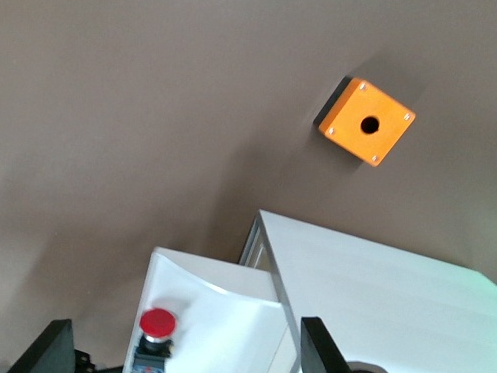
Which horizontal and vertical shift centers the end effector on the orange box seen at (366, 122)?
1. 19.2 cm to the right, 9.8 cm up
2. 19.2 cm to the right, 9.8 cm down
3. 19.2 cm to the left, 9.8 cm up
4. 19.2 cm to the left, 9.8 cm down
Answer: 1
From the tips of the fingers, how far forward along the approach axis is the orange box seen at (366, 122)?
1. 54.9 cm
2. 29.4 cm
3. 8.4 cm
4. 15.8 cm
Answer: 2
